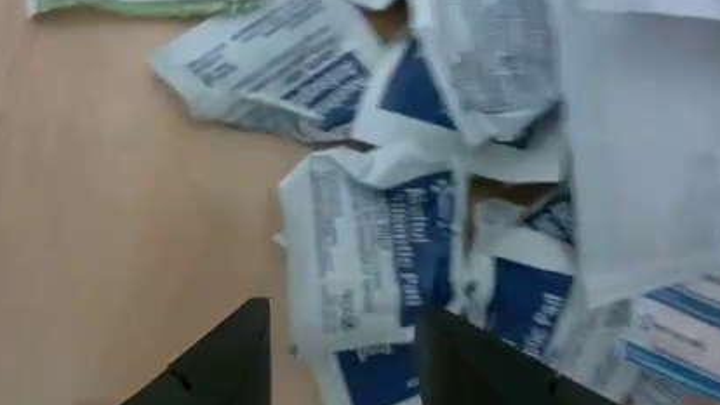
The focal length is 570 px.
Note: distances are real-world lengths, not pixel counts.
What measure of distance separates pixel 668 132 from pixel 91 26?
0.413ft

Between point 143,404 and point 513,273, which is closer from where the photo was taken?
point 143,404

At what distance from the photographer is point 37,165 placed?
0.379 ft

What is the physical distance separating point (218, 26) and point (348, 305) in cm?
7.0

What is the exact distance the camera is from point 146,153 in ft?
0.40

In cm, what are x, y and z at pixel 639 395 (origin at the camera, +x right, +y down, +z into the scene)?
(6.9, 4.8, 14.5)

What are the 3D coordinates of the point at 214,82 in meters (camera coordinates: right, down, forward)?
(-0.033, -0.027, 0.127)

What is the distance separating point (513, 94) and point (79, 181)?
96mm

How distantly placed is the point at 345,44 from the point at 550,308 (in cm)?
7.8

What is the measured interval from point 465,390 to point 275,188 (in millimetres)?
67

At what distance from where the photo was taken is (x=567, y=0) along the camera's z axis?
11.2 cm

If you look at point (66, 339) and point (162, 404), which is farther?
point (66, 339)

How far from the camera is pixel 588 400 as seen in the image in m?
0.07

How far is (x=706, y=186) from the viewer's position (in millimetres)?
130

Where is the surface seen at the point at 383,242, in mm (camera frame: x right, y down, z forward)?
(5, 9, 131)

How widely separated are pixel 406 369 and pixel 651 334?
0.06 m

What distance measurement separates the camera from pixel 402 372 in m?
0.13

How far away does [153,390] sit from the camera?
0.218 feet

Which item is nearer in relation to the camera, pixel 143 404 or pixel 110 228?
pixel 143 404

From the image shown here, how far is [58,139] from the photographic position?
11.7 centimetres

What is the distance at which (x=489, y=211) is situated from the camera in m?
0.14
